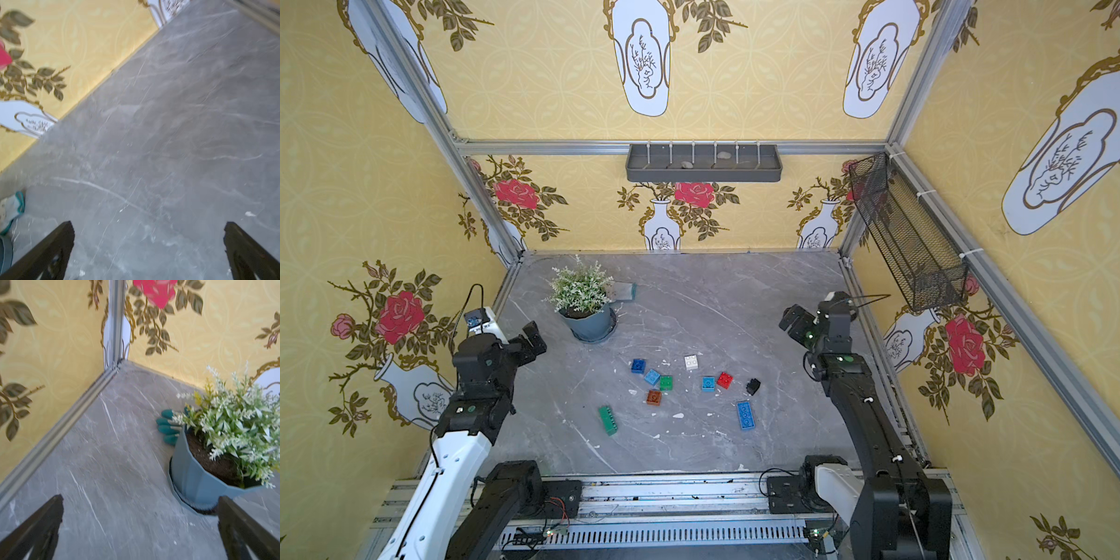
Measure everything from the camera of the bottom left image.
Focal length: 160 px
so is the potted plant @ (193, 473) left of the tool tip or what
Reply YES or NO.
NO

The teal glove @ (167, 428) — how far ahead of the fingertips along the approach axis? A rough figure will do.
11 inches

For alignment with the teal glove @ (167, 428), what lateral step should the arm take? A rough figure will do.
Right: 3 inches

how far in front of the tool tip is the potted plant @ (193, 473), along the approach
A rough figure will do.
4 inches

